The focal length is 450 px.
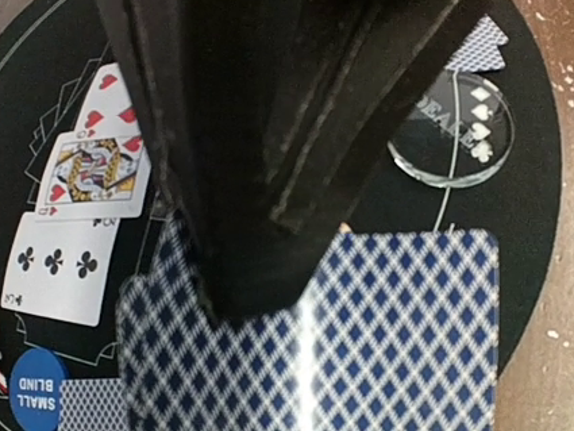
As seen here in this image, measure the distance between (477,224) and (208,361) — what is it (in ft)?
0.501

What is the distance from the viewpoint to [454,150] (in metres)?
0.192

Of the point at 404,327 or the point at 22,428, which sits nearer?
the point at 404,327

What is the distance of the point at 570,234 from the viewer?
0.557 feet

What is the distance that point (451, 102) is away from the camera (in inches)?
7.86

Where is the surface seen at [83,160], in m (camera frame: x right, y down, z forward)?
(-0.125, -0.035, 0.259)

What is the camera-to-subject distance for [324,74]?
2.77 inches

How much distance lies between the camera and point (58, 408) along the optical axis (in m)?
0.201

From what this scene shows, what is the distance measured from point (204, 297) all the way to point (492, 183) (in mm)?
162

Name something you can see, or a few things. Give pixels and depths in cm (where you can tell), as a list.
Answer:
- clear dealer disc [455,133]
- blue small-blind button [34,389]: 20.9 cm

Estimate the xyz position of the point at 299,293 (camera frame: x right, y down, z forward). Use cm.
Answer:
(0.2, 1.2, 7.1)

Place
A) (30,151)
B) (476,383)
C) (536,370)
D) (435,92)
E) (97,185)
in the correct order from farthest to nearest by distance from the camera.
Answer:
(30,151) > (97,185) > (435,92) > (536,370) > (476,383)

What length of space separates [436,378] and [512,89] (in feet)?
0.608

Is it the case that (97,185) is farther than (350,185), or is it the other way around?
(97,185)

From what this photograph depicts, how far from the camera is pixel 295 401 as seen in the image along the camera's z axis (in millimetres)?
61

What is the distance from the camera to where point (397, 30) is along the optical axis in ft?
0.211

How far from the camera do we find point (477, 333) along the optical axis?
0.064 m

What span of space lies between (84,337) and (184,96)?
0.678ft
